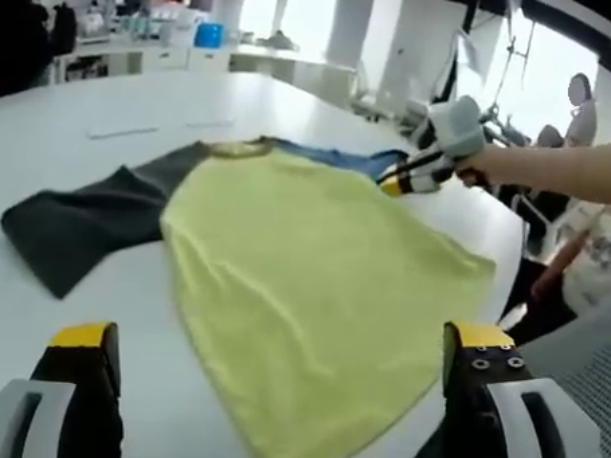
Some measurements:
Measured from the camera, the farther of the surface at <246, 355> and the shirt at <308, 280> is the shirt at <308, 280>.
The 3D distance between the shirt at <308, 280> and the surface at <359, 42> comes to 441.4 cm.
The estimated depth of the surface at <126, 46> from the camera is 178.5 cm.
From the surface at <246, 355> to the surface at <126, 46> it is 279.8 cm.
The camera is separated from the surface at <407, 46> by 401.6 cm.
